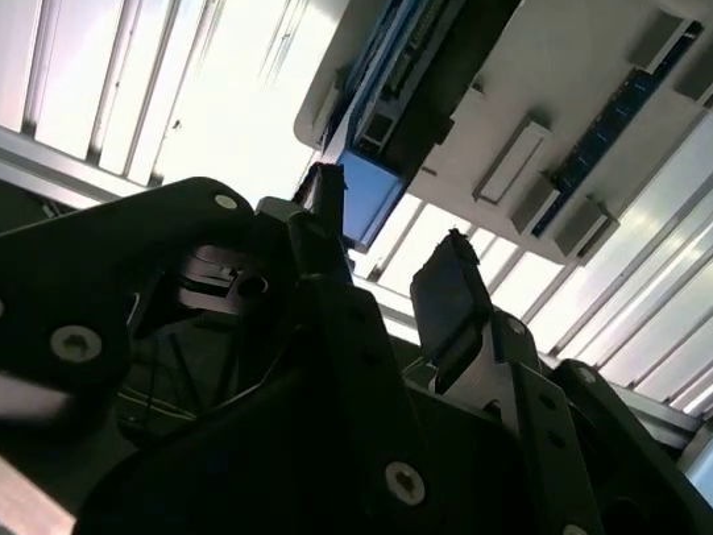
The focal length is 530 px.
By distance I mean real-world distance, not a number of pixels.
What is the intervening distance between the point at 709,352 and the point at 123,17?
46.7 centimetres

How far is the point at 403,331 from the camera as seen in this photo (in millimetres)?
393

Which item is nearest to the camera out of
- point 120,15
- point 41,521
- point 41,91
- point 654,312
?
point 41,521

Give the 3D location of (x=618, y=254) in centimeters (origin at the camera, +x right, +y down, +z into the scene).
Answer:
(18.0, -0.9, 35.9)

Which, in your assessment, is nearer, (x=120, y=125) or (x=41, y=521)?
(x=41, y=521)

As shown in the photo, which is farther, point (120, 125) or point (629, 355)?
point (629, 355)

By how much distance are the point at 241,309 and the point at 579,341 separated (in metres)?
0.355

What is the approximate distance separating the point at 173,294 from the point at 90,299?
0.099 ft

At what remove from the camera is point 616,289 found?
0.376 meters

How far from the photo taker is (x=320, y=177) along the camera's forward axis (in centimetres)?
13.8

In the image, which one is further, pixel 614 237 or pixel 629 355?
pixel 629 355

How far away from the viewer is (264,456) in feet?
0.225

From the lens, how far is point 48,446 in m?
0.061

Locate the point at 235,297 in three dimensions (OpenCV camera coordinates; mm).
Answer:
(-25, 6, 106)

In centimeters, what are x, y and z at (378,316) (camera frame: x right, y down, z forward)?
(0.4, 0.8, 9.1)

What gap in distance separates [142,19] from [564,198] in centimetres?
25.5

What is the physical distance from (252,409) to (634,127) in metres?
0.307

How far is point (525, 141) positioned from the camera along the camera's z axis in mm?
299

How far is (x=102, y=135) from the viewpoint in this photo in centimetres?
31.4

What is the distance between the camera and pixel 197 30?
0.927 feet

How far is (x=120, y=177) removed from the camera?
0.327 metres

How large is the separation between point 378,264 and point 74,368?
12.16 inches

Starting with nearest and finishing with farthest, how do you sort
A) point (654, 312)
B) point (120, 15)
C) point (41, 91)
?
point (120, 15) → point (41, 91) → point (654, 312)
